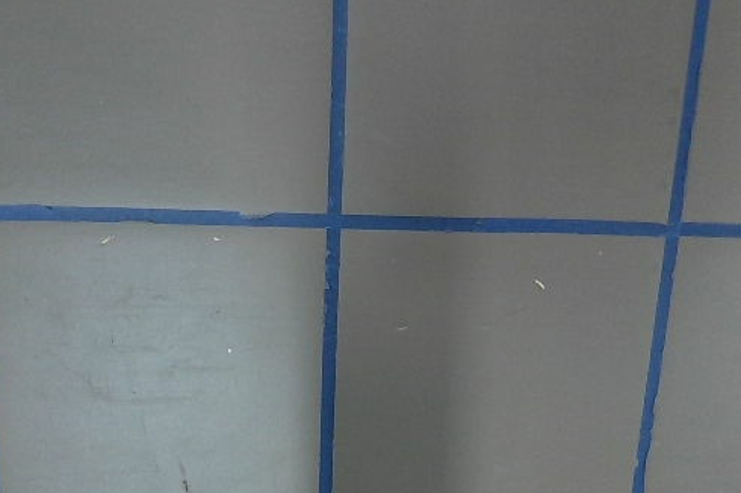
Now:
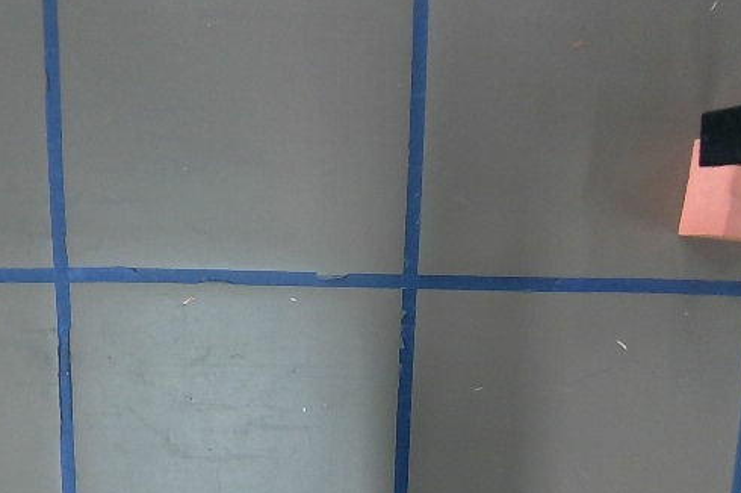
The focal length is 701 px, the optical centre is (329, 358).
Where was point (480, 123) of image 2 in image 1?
[402, 60]
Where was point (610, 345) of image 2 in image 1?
[528, 284]
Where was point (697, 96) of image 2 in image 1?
[613, 37]
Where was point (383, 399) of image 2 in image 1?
[308, 340]
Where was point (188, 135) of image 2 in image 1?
[103, 66]
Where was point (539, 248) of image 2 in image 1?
[460, 188]
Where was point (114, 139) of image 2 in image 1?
[24, 70]
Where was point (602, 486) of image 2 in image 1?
[521, 421]
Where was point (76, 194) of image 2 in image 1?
out of view
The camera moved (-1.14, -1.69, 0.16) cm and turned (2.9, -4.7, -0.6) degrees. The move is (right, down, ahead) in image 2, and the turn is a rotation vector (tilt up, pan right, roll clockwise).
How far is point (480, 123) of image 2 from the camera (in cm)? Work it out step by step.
Same point in image 1: (402, 60)
Lens distortion: small
With the camera's turn undone = (402, 60) rotated by (-2.9, 4.7, 0.6) degrees = (462, 99)
Shift in y = 99 - 123 = -24 px
Pixels from centre = 99 - 358 = -259 px
Depth = (focal length * move down - pixels from centre * move ahead) / shift = (701 * (-1.69) - (-259) * 0.16) / (-24) = (-1184.69 - (-41.44)) / (-24) = -1143.25 / (-24) = 47.6 cm
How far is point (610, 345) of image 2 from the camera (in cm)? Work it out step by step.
Same point in image 1: (528, 284)
Lens distortion: small
With the camera's turn undone = (528, 284) rotated by (-2.9, 4.7, 0.6) degrees = (591, 321)
Shift in y = 321 - 345 = -24 px
Pixels from centre = 321 - 358 = -37 px
Depth = (focal length * move down - pixels from centre * move ahead) / shift = (701 * (-1.69) - (-37) * 0.16) / (-24) = (-1184.69 - (-5.92)) / (-24) = -1178.77 / (-24) = 49.1 cm
